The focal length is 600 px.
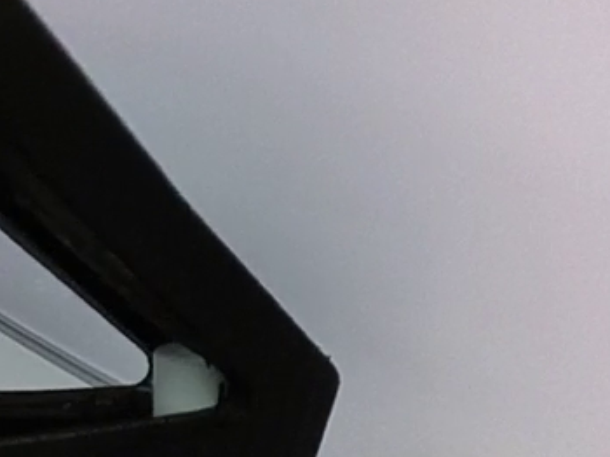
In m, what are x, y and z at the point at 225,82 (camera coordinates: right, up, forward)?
(-0.075, 0.144, 0.579)

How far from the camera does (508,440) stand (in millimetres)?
547

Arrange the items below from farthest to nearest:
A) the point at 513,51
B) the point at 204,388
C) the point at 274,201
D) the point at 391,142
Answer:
the point at 274,201 → the point at 391,142 → the point at 513,51 → the point at 204,388

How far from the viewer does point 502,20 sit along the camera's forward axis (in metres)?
0.484

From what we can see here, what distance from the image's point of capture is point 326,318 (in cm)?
58.8

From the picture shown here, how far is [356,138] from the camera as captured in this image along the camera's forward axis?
54.8cm

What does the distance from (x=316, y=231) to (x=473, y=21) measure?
24.4 centimetres

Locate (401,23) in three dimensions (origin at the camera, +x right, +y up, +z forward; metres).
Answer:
(0.089, 0.181, 0.513)

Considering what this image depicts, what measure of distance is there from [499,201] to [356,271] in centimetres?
15.0

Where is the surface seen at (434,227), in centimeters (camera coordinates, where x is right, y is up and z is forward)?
(11.8, 0.2, 53.9)

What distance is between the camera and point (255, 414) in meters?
0.080

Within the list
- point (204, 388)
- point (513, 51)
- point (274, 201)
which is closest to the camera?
point (204, 388)

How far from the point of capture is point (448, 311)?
547 millimetres

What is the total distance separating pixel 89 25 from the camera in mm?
617

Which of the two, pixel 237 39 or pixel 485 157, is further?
pixel 237 39

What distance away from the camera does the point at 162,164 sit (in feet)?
2.028

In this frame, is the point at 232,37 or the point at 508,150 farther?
the point at 232,37

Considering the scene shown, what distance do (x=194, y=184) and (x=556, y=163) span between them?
0.353 metres

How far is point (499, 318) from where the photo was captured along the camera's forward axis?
53.2 cm

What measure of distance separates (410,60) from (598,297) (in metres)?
0.267

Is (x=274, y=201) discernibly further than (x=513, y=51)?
Yes

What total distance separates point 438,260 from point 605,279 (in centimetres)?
15.6

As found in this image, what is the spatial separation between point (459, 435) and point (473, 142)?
0.281m
